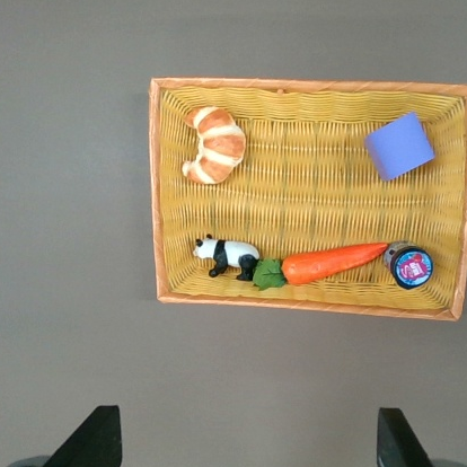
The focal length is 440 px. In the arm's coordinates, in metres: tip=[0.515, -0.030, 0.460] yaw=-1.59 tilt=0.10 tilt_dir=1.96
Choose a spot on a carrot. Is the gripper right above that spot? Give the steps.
Carrot: pixel (301, 269)
Where the gripper would land: (298, 273)
Error right in the picture ≈ 0.003 m
Error up in the picture ≈ 0.006 m
Picture right, in the arm's axes = (cos(yaw), sin(yaw)) = (cos(-1.59), sin(-1.59)) = (-0.019, -1.000)
Picture up, in the arm's axes = (-sin(yaw), cos(yaw)) = (1.000, -0.019)
Move = error right × picture right + error up × picture up = 0.003 × (-0.019, -1.000) + 0.006 × (1.000, -0.019) = (0.006, -0.003) m
Target = tip + move = (0.515, -0.030) + (0.006, -0.003) = (0.521, -0.033) m
Distance to move = √(0.006² + (-0.003)²) = 0.007 m
Lined up (within 0.02 m)? 0.007 < 0.02, so yes
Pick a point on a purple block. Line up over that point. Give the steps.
Purple block: pixel (399, 148)
Where the gripper would land: (298, 273)
Error right in the picture ≈ 0.124 m
Error up in the picture ≈ 0.155 m
Picture right, in the arm's axes = (cos(yaw), sin(yaw)) = (cos(-1.59), sin(-1.59)) = (-0.019, -1.000)
Picture up, in the arm's axes = (-sin(yaw), cos(yaw)) = (1.000, -0.019)
Move = error right × picture right + error up × picture up = 0.124 × (-0.019, -1.000) + 0.155 × (1.000, -0.019) = (0.153, -0.127) m
Target = tip + move = (0.515, -0.030) + (0.153, -0.127) = (0.668, -0.157) m
Distance to move = √(0.153² + (-0.127)²) = 0.199 m
Already lined up (within 0.02 m)? 0.199 ≥ 0.02, so no
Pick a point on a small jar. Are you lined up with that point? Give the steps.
Small jar: pixel (410, 263)
Where the gripper would land: (298, 273)
Error right in the picture ≈ 0.135 m
Error up in the picture ≈ 0.019 m
Picture right, in the arm's axes = (cos(yaw), sin(yaw)) = (cos(-1.59), sin(-1.59)) = (-0.019, -1.000)
Picture up, in the arm's axes = (-sin(yaw), cos(yaw)) = (1.000, -0.019)
Move = error right × picture right + error up × picture up = 0.135 × (-0.019, -1.000) + 0.019 × (1.000, -0.019) = (0.016, -0.135) m
Target = tip + move = (0.515, -0.030) + (0.016, -0.135) = (0.531, -0.165) m
Distance to move = √(0.016² + (-0.135)²) = 0.136 m
Lined up (within 0.02 m)? 0.136 ≥ 0.02, so no
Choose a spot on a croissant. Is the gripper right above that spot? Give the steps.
Croissant: pixel (221, 146)
Where the gripper would land: (298, 273)
Error right in the picture ≈ -0.094 m
Error up in the picture ≈ 0.167 m
Picture right, in the arm's axes = (cos(yaw), sin(yaw)) = (cos(-1.59), sin(-1.59)) = (-0.019, -1.000)
Picture up, in the arm's axes = (-sin(yaw), cos(yaw)) = (1.000, -0.019)
Move = error right × picture right + error up × picture up = -0.094 × (-0.019, -1.000) + 0.167 × (1.000, -0.019) = (0.169, 0.091) m
Target = tip + move = (0.515, -0.030) + (0.169, 0.091) = (0.684, 0.061) m
Distance to move = √(0.169² + 0.091²) = 0.192 m
Lined up (within 0.02 m)? 0.192 ≥ 0.02, so no
